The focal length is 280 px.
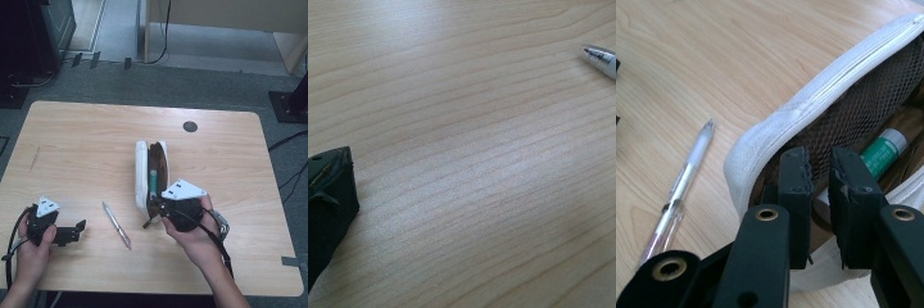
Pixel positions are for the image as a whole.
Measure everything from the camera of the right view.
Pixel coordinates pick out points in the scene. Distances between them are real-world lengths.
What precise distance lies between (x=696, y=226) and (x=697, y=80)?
164 mm

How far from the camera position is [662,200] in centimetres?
22.3

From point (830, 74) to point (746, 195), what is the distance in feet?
0.28

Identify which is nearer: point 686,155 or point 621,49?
point 686,155

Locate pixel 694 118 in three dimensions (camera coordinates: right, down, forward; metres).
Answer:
(-0.070, -0.033, 0.272)

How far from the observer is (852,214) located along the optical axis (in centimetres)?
7.6

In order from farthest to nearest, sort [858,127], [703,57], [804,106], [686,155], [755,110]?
[703,57]
[755,110]
[686,155]
[858,127]
[804,106]

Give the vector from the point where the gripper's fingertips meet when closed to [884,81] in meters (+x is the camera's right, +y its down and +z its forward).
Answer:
(0.060, -0.056, 0.073)

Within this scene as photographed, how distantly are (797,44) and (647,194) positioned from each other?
0.795 feet

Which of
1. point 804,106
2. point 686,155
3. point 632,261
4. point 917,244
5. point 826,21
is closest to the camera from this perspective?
point 917,244

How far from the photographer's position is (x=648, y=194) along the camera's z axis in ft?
0.74

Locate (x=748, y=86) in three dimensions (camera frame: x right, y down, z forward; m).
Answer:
(-0.022, -0.071, 0.298)

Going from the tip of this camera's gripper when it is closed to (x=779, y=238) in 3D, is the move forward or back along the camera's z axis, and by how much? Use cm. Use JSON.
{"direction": "back", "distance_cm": 4.8}

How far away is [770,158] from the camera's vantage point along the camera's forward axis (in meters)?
0.11

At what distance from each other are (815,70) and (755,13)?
5.54 inches

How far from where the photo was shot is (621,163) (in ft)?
0.80

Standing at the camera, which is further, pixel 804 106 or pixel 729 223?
pixel 729 223

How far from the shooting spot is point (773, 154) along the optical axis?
4.17 inches

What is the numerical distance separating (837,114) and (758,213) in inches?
4.23

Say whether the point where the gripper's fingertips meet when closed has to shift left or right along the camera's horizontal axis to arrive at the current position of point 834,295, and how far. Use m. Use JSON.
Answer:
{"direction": "right", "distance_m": 0.024}

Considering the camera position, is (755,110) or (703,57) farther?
(703,57)

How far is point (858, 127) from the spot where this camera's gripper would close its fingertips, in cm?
7.6

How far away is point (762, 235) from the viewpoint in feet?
0.21

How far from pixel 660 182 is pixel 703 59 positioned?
161mm

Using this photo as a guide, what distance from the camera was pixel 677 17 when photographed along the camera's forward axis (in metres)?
0.38

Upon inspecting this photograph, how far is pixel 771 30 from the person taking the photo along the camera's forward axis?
1.184ft

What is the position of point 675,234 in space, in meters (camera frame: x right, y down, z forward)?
(-0.067, 0.058, 0.207)
